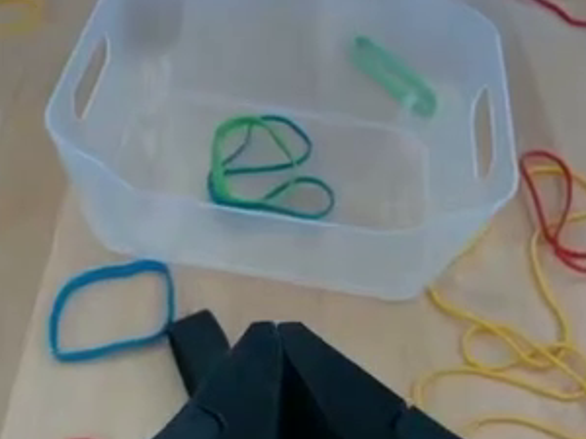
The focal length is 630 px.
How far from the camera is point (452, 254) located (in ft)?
0.925

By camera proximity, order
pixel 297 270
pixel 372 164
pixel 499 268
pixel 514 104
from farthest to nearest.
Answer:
pixel 514 104
pixel 372 164
pixel 499 268
pixel 297 270

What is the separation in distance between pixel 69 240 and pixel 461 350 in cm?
19.8

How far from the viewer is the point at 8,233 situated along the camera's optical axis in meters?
0.307

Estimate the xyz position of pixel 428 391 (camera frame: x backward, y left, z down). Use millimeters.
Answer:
(-290, -59, 77)

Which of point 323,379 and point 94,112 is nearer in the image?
point 323,379

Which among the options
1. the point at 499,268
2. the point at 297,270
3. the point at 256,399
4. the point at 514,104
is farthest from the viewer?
the point at 514,104

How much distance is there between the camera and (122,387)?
10.55 inches

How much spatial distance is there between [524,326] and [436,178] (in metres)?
0.095

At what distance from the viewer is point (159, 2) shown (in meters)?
0.342

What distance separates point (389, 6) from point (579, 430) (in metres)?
0.222

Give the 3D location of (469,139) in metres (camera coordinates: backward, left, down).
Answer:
(-0.392, -0.102, -0.047)

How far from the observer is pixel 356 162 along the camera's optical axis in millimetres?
368

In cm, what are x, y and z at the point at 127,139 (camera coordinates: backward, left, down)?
(-35.4, 9.5, -4.6)

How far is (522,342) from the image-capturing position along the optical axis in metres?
0.313

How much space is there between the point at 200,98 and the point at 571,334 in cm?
23.6

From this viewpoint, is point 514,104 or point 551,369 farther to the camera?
point 514,104

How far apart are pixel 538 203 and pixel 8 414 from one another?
29.2cm

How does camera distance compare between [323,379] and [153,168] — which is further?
[153,168]

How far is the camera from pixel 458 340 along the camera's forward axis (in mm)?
309

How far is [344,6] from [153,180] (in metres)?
0.138

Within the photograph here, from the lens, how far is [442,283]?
0.328 m

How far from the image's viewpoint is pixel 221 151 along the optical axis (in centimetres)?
35.7
